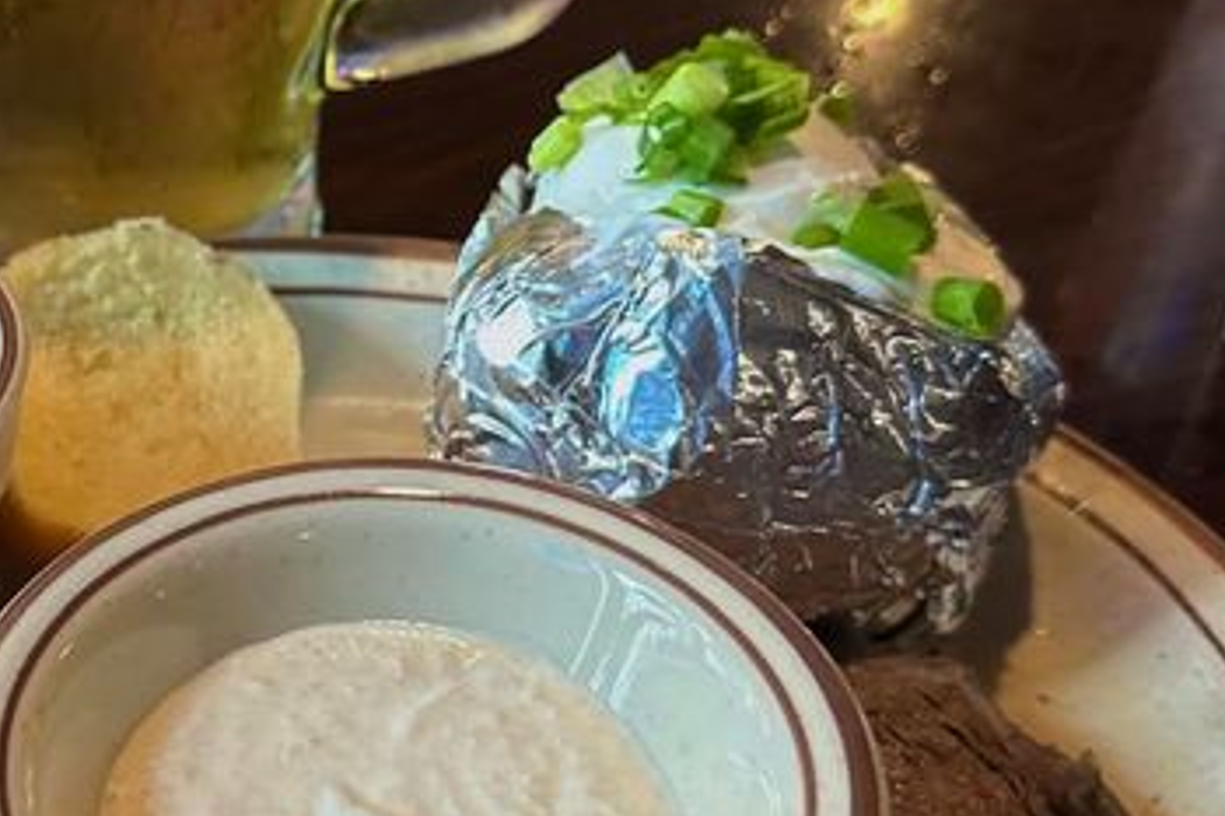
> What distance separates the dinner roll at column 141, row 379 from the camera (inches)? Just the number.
20.2
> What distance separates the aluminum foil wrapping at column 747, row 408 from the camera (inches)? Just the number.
18.5
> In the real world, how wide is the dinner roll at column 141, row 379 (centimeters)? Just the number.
5.5
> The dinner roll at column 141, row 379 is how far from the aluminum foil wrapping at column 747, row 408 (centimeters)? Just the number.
9.9
